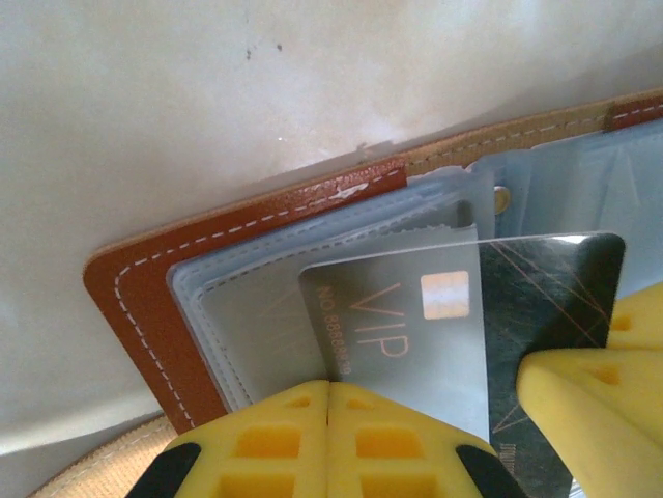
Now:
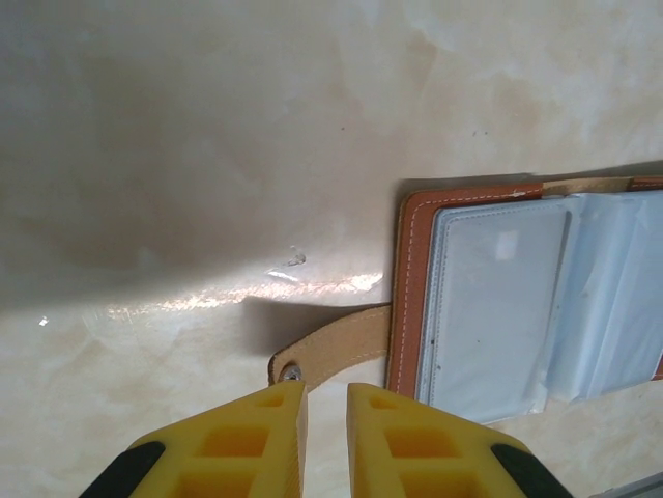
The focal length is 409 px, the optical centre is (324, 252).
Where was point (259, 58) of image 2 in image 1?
out of view
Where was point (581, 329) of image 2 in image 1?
hidden
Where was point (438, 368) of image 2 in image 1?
hidden
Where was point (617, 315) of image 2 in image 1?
hidden
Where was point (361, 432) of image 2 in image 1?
on the gripper
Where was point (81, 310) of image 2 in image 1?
out of view
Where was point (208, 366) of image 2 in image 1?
out of view
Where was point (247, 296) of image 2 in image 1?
out of view
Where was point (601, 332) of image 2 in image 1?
hidden
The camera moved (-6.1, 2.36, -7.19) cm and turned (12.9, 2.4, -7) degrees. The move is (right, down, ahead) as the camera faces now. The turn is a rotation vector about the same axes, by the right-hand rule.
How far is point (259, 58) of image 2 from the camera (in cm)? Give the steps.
Match in image 1: out of view, so can't triangulate
Depth ≈ 10.6 cm
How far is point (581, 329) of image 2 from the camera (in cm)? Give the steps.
Match in image 1: hidden, so can't triangulate
Depth ≈ 16.9 cm
